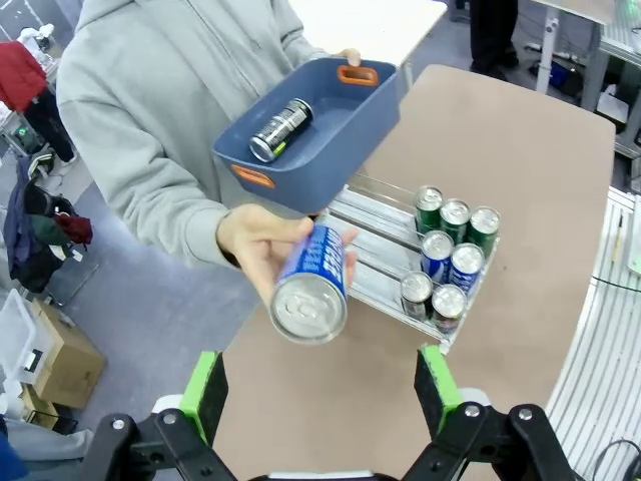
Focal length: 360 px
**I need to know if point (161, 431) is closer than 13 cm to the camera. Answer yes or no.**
yes

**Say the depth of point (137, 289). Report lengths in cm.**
approx. 200.3 cm

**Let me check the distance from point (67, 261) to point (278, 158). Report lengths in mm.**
approx. 2607 mm

